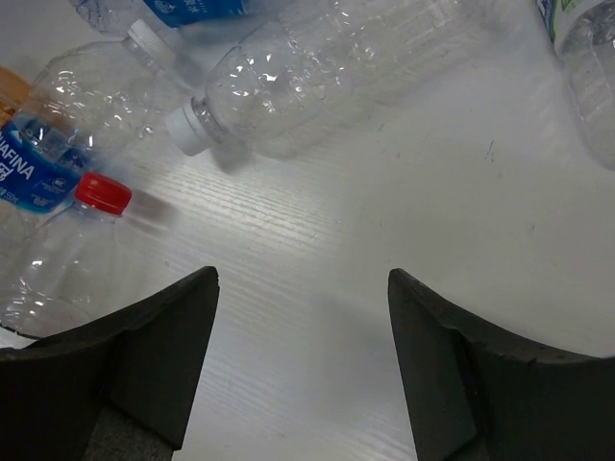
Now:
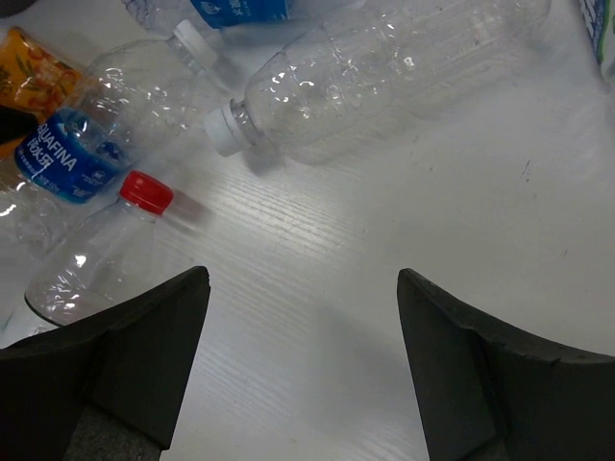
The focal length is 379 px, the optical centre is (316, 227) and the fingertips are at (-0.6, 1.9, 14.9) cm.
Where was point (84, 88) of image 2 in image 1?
[37, 94]
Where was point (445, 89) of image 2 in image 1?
[406, 75]
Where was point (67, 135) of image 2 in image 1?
[22, 143]
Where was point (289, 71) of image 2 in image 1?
[246, 64]
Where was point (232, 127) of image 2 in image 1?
[194, 125]
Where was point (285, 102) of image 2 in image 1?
[245, 96]
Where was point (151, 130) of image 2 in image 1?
[115, 134]
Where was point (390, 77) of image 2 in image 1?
[350, 65]
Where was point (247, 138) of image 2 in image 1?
[211, 136]
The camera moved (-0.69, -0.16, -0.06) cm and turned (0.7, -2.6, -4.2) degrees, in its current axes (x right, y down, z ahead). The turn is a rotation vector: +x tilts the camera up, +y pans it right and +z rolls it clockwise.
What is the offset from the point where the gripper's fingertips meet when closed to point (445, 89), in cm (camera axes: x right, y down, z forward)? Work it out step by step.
Match in image 1: (406, 75)
Lens distortion: small
With the camera's turn undone = (406, 75) rotated by (-0.7, 2.6, 4.2) degrees = (435, 86)
Shift in x = 435 - 445 = -10 px
Pixels from centre = 435 - 316 = 119 px
Depth = (focal length · move right - pixels from centre · move ahead) / shift = (379 · (-0.69) - 119 · (-0.06)) / (-10) = (-261.51 - (-7.14)) / (-10) = -254.37 / (-10) = 25.4 cm
Right of the camera ≈ 8.8 cm
Down from the camera ≈ -9.4 cm
Offset = (right, down, depth) - fingertips = (8.8, -9.4, 25.4) - (-0.6, 1.9, 14.9) = (9.4, -11.3, 10.5) cm
Would closing now pinch that exact spot? no
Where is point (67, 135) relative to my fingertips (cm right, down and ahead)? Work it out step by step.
Match in image 1: (22, 143)
Lens distortion: small, but the point shifts too little to triangulate reliably
Depth by eye ≈ 24.3 cm
Right of the camera ≈ -16.2 cm
Down from the camera ≈ -6.0 cm
Offset = (right, down, depth) - fingertips = (-16.2, -6.0, 24.3) - (-0.6, 1.9, 14.9) = (-15.6, -7.9, 9.4) cm
Would closing now pinch that exact spot? no
